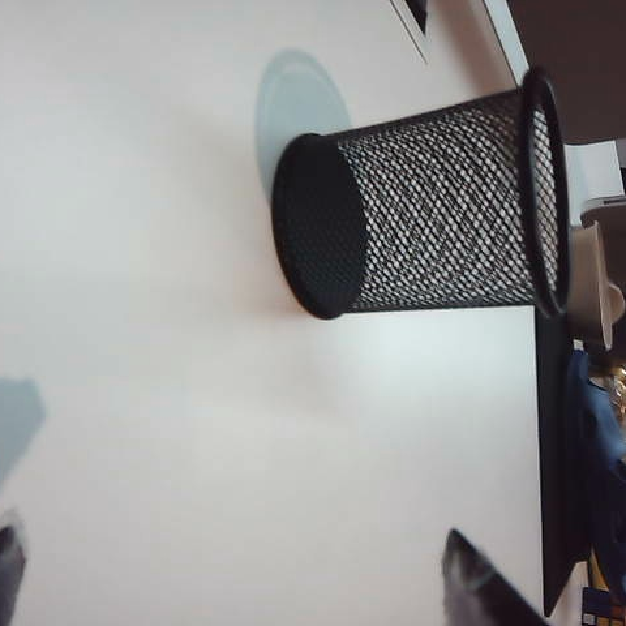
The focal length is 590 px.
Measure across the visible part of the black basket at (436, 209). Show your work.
Real size ≈ 12.8 cm
Opposite edges: (272, 195), (566, 192)
Apparent size = √((566 - 272)² + (195 - 192)²) = 294 px
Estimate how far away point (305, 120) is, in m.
0.265
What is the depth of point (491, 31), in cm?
57.2
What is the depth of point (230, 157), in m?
0.217
